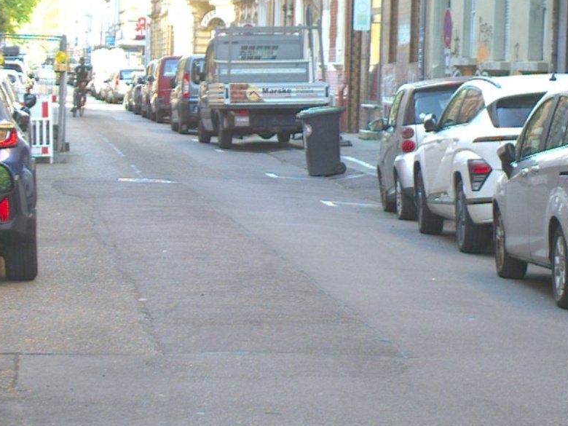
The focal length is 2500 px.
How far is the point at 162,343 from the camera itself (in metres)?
14.2

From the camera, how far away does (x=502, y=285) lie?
19.0m

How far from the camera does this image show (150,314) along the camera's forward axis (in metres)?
15.7

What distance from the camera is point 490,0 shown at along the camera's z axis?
145 ft

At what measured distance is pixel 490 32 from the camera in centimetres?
4422

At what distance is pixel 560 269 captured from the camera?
57.1ft
